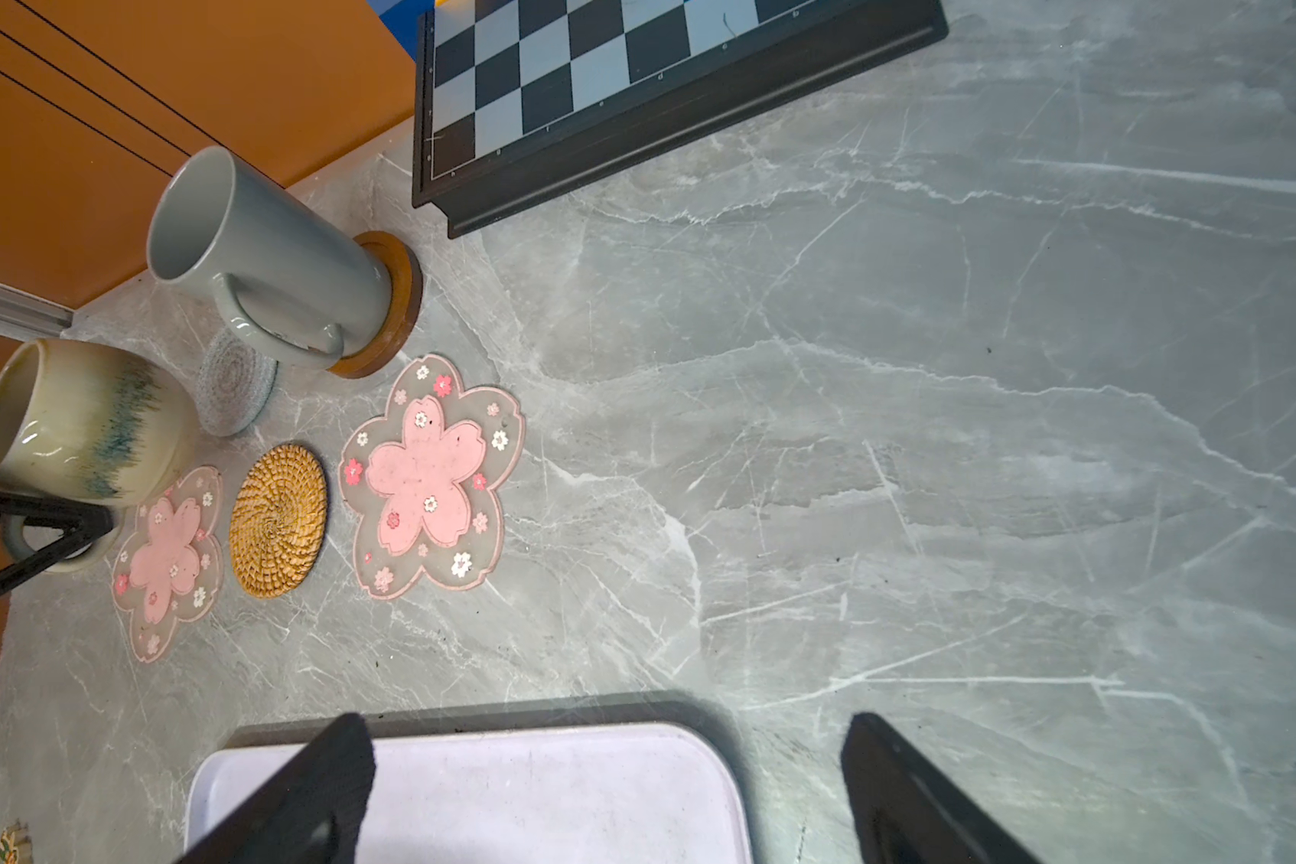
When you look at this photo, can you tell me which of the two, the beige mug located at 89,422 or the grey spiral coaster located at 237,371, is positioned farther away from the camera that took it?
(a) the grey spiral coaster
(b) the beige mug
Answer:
a
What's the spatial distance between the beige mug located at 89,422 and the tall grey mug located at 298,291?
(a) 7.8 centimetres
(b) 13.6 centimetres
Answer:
b
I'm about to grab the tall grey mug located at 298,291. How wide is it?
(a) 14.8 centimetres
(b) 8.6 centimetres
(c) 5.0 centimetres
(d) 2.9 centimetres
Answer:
b
